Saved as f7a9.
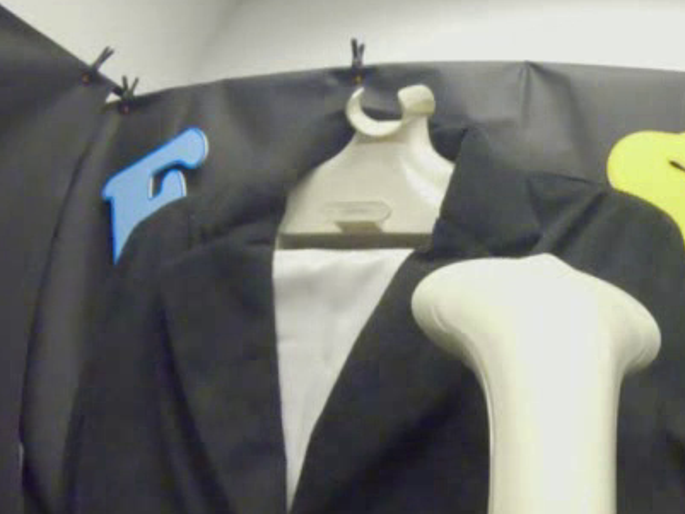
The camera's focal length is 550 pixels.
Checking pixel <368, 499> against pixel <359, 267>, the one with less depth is pixel <368, 499>.
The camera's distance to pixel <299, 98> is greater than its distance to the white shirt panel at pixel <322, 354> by 79.4 cm.
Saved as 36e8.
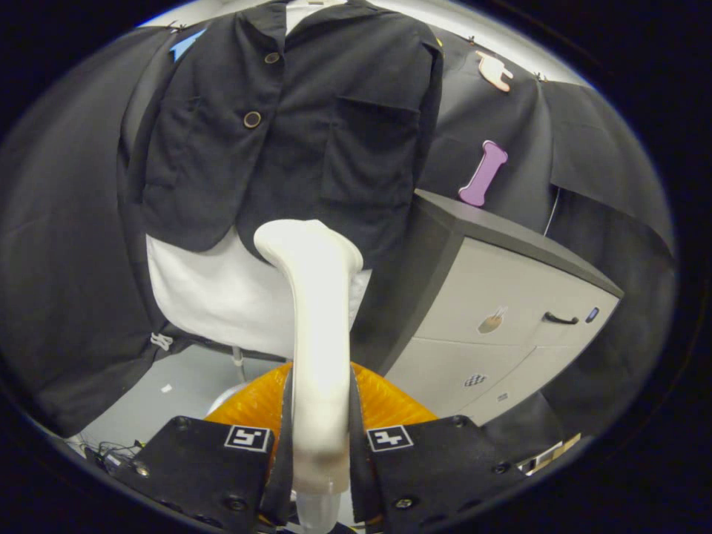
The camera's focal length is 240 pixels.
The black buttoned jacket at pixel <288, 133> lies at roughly 22.2 cm from the camera.
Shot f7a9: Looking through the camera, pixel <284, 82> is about 110.0 cm away.
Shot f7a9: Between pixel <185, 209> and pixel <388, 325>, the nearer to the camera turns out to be pixel <388, 325>.
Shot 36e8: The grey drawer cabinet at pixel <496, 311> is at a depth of 26.5 cm.
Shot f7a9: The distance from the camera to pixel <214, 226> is 34.5 cm.
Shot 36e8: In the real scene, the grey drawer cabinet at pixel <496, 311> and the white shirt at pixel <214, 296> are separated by 38.5 cm, point to point.
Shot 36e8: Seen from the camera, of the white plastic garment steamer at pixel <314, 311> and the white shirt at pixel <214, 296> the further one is the white shirt.
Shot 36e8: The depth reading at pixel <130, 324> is 76.9 cm.
